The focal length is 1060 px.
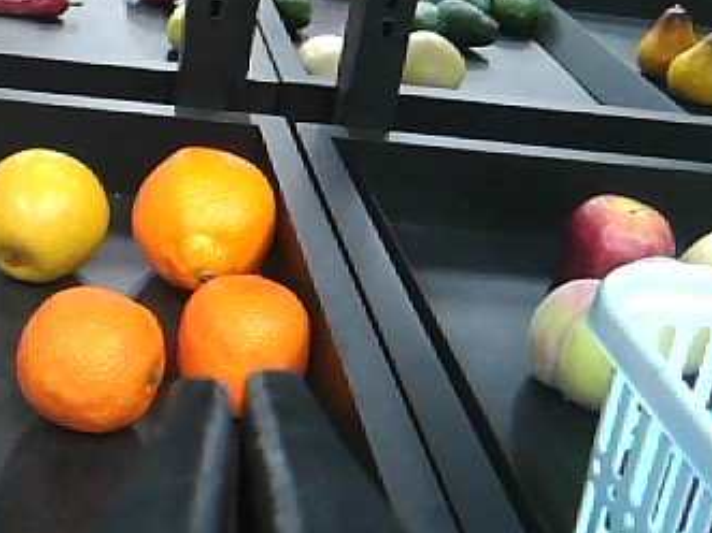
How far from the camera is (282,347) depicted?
0.554 metres

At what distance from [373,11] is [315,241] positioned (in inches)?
9.51

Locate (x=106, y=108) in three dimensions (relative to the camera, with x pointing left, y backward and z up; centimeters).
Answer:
(18.7, -77.9, 11.8)

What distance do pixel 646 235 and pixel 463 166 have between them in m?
0.148

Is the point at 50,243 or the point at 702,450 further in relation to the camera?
the point at 50,243

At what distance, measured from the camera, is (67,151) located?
0.783 meters

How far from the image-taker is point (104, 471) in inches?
20.51

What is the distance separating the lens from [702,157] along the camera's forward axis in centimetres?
100.8

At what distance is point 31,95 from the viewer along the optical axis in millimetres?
772

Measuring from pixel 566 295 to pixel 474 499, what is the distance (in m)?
0.236

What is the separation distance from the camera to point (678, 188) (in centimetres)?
89.2

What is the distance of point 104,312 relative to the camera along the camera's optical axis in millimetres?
524

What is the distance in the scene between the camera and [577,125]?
96.3 centimetres

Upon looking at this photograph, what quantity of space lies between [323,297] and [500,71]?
0.771 m

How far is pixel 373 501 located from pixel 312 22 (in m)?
1.293

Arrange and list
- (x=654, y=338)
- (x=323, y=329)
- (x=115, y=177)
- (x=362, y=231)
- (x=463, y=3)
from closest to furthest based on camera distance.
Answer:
1. (x=654, y=338)
2. (x=323, y=329)
3. (x=362, y=231)
4. (x=115, y=177)
5. (x=463, y=3)

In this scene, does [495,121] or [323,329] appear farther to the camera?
[495,121]

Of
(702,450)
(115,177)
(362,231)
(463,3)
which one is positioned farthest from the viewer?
(463,3)

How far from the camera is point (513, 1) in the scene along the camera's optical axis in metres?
1.453

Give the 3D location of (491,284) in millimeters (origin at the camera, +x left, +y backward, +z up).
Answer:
(-98, -797, -13)

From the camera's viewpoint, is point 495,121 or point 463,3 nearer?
point 495,121

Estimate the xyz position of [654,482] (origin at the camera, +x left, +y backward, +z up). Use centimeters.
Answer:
(-11.3, -43.2, -8.2)
